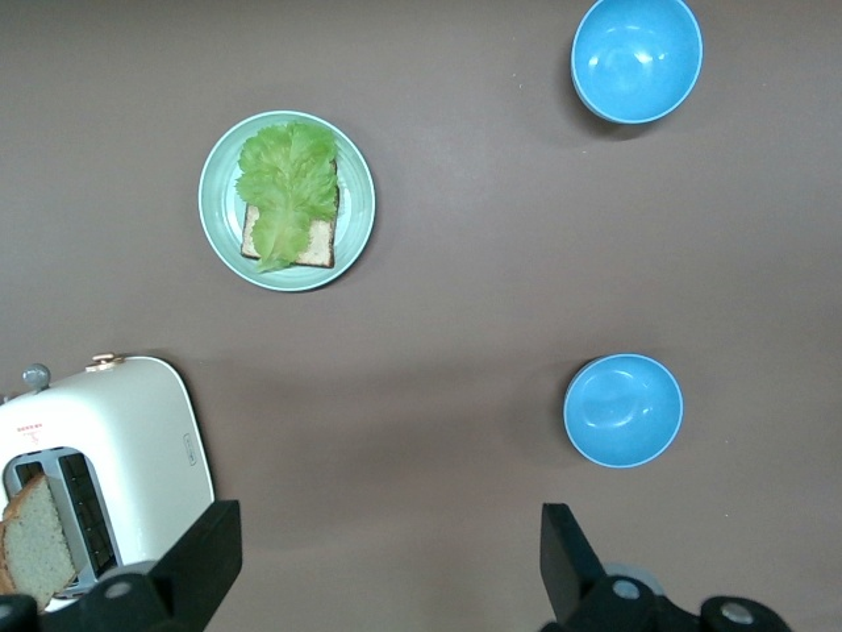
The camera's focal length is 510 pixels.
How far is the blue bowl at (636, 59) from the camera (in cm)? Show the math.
True size ≈ 13.1 cm
Opposite edges: (571, 61), (701, 61)
Size in the image = 701 - 571 = 130 px
Distance = focal length × true size / size in the image = 510 × 13.1 / 130 = 51.4 cm
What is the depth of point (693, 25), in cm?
51.7
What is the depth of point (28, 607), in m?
0.10
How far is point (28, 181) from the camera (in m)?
0.59
